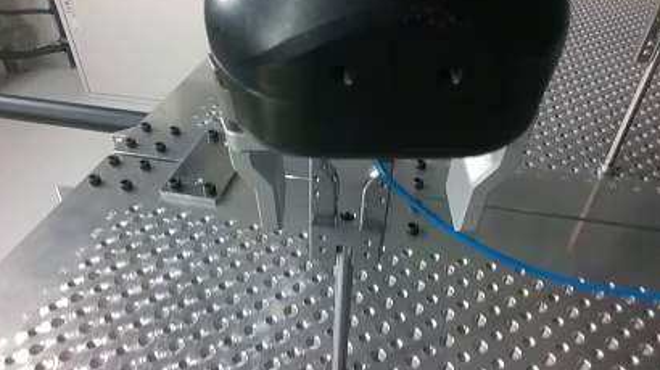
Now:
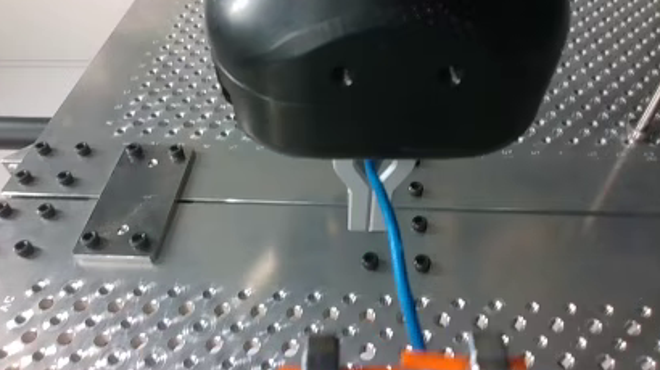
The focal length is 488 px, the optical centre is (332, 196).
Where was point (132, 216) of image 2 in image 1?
[206, 174]
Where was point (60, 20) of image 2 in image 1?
[148, 66]
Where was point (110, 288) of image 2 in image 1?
[184, 215]
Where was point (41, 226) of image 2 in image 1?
[138, 173]
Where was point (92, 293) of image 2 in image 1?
[171, 217]
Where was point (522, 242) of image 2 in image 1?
[494, 226]
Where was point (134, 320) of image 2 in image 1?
[198, 236]
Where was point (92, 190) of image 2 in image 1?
[178, 157]
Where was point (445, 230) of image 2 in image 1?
[435, 212]
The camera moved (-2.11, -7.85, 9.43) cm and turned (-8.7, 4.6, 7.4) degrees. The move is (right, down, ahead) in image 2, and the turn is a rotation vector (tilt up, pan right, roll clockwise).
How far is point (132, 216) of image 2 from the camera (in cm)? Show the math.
In image 1: (206, 174)
Lens distortion: small
With the camera's turn undone = (206, 174) rotated by (8.7, -4.6, -7.4) degrees = (154, 117)
Parallax in y = 117 - 216 = -99 px
Pixels from centre = 117 - 196 = -79 px
Depth = (focal length · move down - pixels from centre · move ahead) / parallax = (488 · (-7.85) - (-79) · 9.43) / (-99) = (-3830.8 - (-744.97)) / (-99) = -3085.83 / (-99) = 31.2 cm
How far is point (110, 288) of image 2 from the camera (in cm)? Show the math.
In image 1: (184, 215)
Lens distortion: small
With the camera's turn undone = (184, 215) rotated by (8.7, -4.6, -7.4) degrees = (139, 162)
Parallax in y = 162 - 288 = -126 px
Pixels from centre = 162 - 196 = -34 px
Depth = (focal length · move down - pixels from centre · move ahead) / parallax = (488 · (-7.85) - (-34) · 9.43) / (-126) = (-3830.8 - (-320.62)) / (-126) = -3510.18 / (-126) = 27.9 cm
